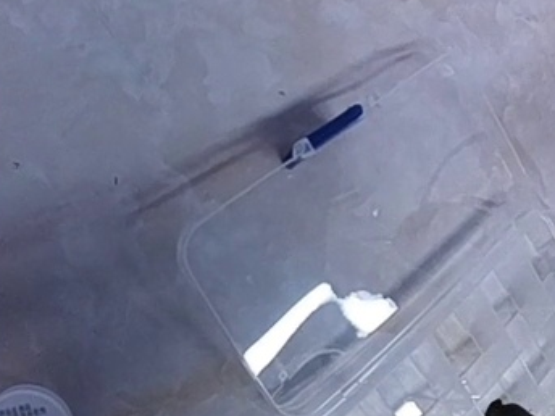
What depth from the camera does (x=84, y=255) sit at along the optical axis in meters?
0.16

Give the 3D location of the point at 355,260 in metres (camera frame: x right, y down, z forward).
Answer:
(0.026, 0.018, 0.189)

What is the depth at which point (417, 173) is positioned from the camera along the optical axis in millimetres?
205

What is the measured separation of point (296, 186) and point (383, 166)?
35mm

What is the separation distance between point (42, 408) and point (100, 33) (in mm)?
117

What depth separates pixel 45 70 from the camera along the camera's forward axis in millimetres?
165

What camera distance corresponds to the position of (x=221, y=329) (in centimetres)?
16.9

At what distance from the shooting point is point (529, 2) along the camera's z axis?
25.3 centimetres

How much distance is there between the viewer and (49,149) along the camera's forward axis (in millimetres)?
161

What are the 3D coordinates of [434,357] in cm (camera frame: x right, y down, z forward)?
(5.6, 5.3, 19.2)

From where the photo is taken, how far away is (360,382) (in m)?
0.18

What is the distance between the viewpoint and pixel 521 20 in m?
0.25

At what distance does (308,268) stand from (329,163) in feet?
0.12

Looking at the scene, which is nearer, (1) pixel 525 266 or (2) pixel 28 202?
(2) pixel 28 202

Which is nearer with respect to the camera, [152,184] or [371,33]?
[152,184]

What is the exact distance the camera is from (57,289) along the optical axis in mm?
154

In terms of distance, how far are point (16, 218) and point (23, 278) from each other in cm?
1.8

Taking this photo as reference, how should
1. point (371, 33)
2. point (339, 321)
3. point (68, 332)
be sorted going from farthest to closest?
1. point (371, 33)
2. point (339, 321)
3. point (68, 332)

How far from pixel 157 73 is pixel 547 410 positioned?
0.652 ft

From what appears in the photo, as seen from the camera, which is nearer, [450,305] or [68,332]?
[68,332]

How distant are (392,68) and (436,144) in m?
0.03

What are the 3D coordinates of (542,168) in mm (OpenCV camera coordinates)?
(116, -16, 230)

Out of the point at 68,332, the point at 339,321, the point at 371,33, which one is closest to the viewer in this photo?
the point at 68,332
